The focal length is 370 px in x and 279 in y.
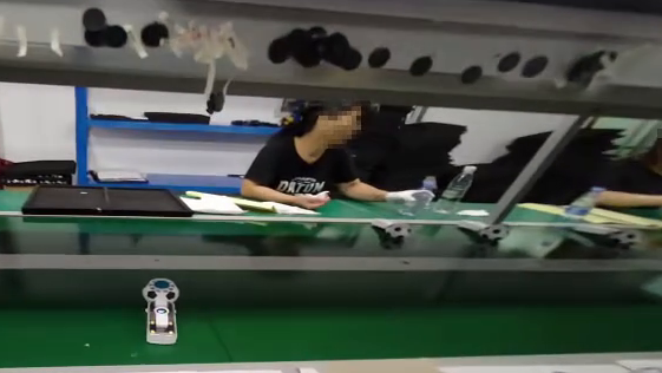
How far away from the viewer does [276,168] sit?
5.553 feet

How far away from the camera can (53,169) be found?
2555 mm

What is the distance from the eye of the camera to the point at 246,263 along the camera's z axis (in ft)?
4.332

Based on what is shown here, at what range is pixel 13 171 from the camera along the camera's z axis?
254.2 centimetres
